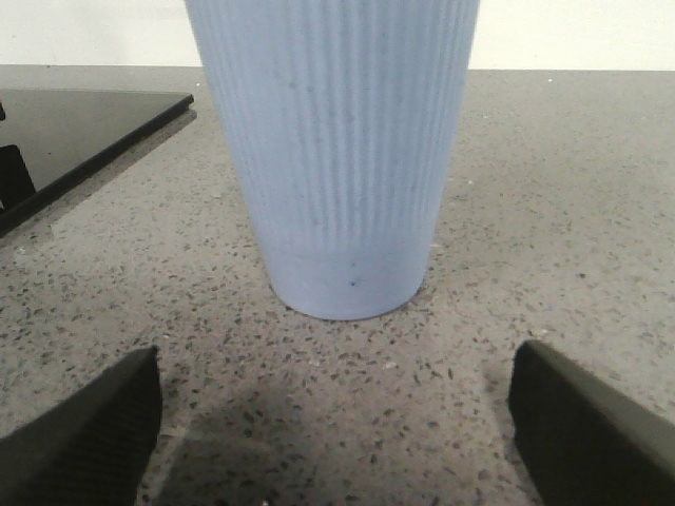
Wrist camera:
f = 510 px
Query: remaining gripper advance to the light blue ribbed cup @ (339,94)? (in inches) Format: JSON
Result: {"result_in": 0.7}
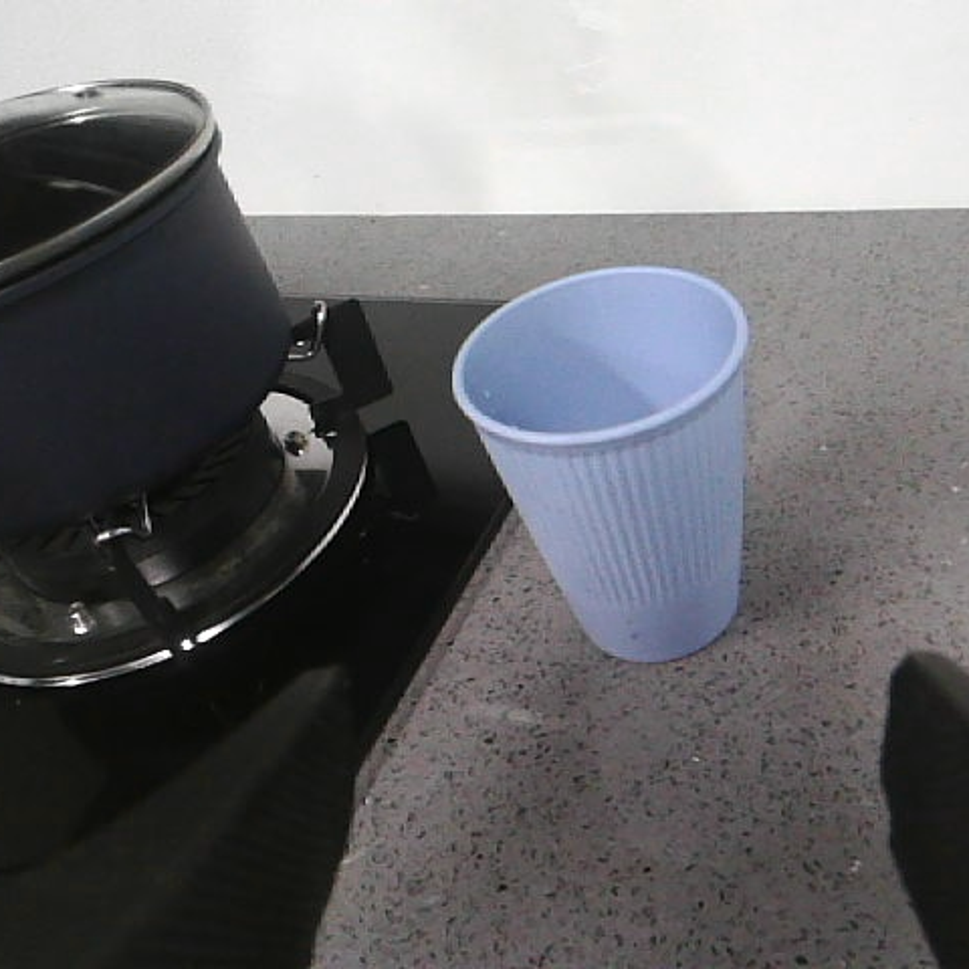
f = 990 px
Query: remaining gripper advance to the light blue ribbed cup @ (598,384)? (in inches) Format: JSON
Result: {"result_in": 8.1}
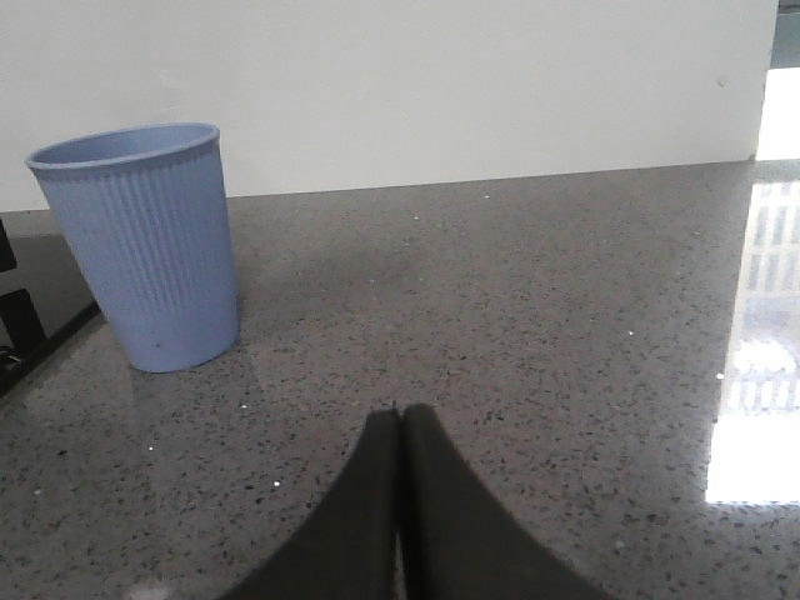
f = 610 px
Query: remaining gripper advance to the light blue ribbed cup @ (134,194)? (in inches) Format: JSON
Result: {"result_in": 6.1}
